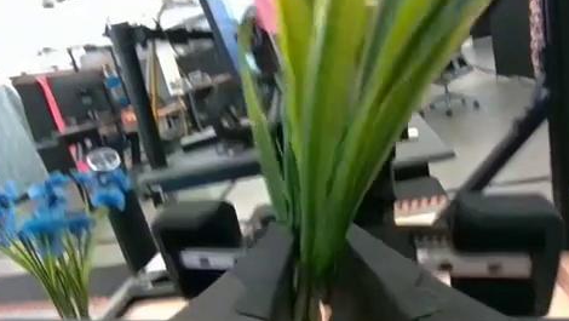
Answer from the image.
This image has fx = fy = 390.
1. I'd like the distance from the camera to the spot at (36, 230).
Around 37.1 centimeters.
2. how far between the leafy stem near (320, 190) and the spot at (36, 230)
Around 37.9 centimeters.
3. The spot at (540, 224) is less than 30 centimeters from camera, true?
Yes.
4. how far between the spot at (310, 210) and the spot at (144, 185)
Around 102.0 centimeters.
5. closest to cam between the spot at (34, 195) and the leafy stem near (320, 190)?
The leafy stem near (320, 190).
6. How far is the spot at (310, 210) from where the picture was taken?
Around 9.3 centimeters.
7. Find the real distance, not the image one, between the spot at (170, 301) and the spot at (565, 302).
Around 58.8 centimeters.
